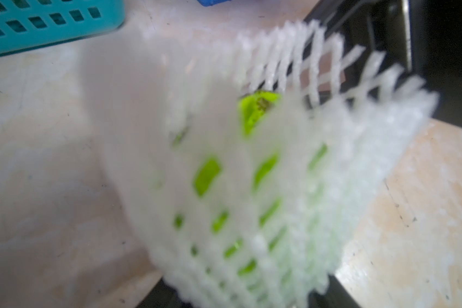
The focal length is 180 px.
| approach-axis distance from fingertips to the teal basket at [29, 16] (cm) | 6.9 |
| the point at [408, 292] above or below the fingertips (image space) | below |
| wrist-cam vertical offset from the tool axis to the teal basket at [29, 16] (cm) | up: 10.4 |
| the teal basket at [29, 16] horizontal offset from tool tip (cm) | left: 13.0 |
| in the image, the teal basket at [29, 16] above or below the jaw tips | above |
